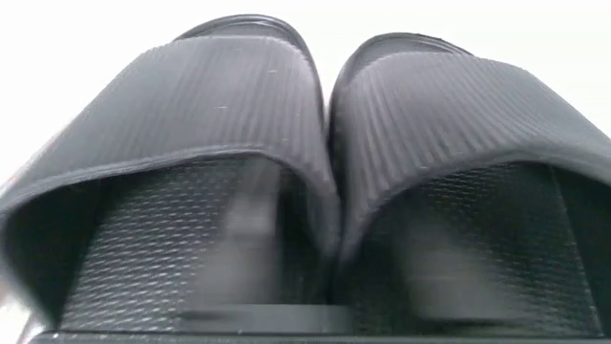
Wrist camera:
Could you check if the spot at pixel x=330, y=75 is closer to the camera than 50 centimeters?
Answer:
yes
